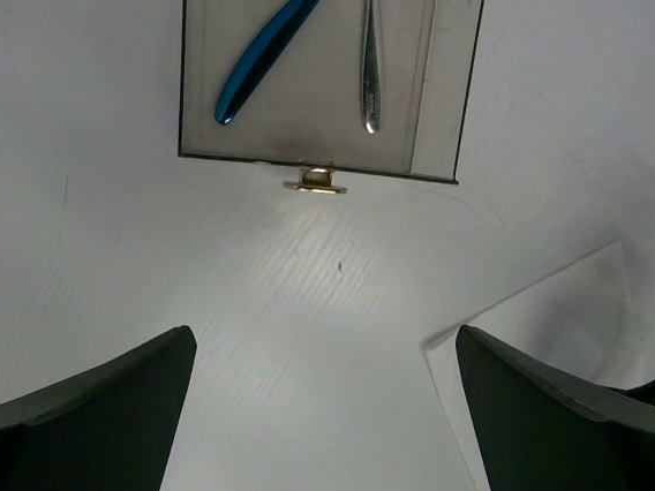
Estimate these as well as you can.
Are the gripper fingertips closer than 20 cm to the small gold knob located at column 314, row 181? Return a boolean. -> true
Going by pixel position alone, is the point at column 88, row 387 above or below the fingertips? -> below
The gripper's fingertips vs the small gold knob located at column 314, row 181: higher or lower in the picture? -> lower
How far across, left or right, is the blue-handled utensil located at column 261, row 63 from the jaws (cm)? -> left 4.0 cm
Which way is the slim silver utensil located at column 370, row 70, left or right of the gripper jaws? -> right
